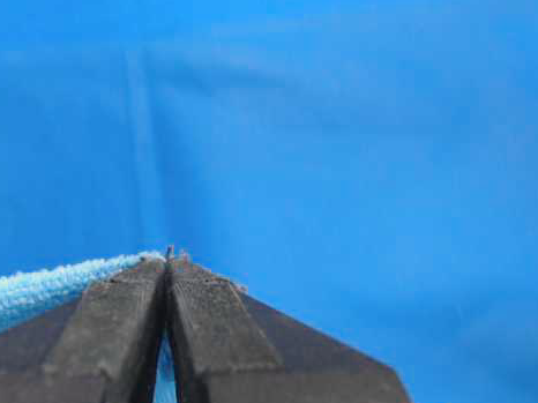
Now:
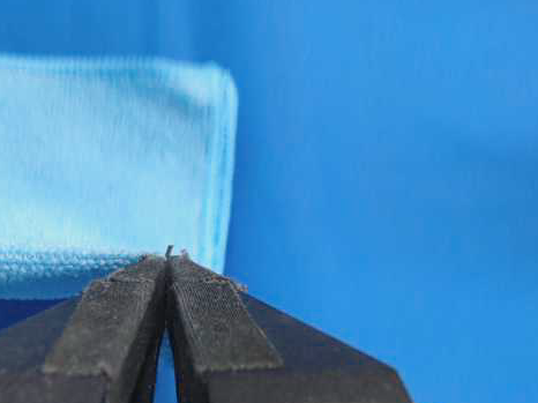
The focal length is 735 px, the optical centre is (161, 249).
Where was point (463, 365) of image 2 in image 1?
out of view
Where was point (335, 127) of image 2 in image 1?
hidden
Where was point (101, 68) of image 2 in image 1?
hidden
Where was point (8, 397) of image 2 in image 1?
on the gripper
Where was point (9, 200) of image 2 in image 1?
out of view
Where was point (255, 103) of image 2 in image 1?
hidden
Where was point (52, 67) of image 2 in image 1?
hidden
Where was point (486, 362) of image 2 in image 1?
out of view
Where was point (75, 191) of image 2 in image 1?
hidden
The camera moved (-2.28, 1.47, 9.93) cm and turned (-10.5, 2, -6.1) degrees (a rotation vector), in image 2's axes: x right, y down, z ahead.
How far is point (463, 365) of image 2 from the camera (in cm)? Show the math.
Match in image 1: out of view, so can't triangulate
Depth: about 19.8 cm
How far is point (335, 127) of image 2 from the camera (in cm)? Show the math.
Match in image 1: hidden, so can't triangulate
Depth: about 21.6 cm
